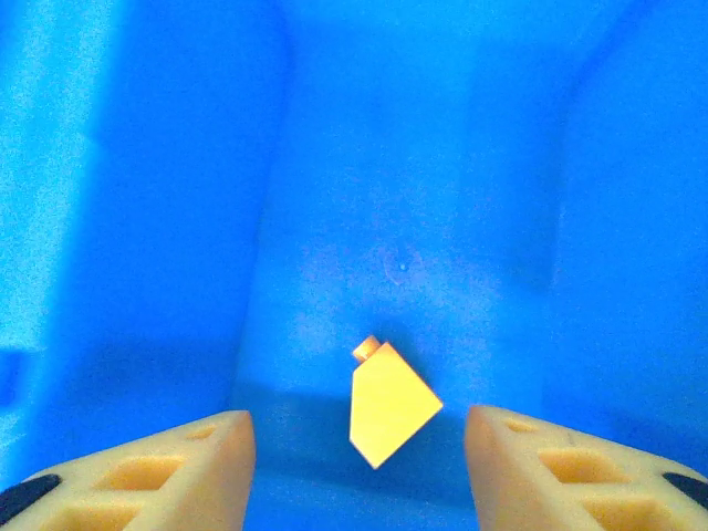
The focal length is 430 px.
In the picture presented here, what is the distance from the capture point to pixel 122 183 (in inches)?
3.66

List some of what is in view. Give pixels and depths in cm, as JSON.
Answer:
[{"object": "bin", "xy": [166, 221], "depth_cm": 11.2}]

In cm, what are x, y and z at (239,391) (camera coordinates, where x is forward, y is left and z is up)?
(18.0, 4.8, -5.2)

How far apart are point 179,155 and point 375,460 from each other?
11.2 centimetres

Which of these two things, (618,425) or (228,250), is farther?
(228,250)

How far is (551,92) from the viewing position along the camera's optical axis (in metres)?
0.190

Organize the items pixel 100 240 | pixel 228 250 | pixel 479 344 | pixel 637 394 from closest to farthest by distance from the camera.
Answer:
pixel 100 240 → pixel 637 394 → pixel 228 250 → pixel 479 344

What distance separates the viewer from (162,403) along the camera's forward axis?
0.122 meters

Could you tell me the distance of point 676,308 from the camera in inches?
4.11

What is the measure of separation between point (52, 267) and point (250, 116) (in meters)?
0.100

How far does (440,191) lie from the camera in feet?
0.616

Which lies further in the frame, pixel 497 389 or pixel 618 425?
pixel 497 389

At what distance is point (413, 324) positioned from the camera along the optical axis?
18.0 cm

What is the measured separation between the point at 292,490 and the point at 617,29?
21.4cm

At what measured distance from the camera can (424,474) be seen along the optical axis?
0.564 feet

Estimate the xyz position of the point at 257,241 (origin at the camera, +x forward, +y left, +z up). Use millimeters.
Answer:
(187, 42, 10)

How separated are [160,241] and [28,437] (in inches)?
2.01

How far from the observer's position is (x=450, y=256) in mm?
184
